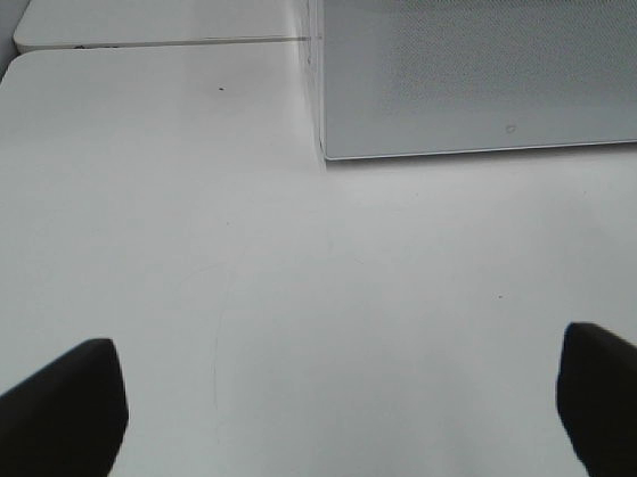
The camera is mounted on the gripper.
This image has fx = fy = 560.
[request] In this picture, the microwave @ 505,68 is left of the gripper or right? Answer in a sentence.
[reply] In this image, the microwave @ 505,68 sits on the gripper's right.
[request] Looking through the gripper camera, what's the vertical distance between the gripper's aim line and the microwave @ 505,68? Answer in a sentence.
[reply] In the eye-in-hand camera, the up/down gap between the gripper's aim and the microwave @ 505,68 is 4.4 centimeters up.
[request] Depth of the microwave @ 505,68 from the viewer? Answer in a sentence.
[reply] The range from the camera to the microwave @ 505,68 is 48.8 centimeters.
